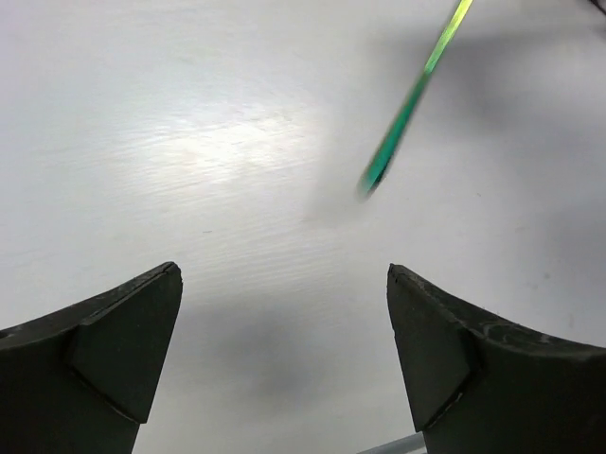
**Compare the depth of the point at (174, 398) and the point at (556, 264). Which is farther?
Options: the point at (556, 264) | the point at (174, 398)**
the point at (556, 264)

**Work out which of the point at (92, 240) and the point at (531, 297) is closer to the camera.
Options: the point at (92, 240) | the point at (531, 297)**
the point at (92, 240)

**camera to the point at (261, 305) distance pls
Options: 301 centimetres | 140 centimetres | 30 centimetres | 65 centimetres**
30 centimetres

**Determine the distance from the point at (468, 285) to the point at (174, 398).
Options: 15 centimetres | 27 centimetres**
27 centimetres

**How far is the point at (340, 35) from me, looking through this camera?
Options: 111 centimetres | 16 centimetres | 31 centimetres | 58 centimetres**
31 centimetres

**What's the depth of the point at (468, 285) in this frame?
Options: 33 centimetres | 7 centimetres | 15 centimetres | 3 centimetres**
33 centimetres

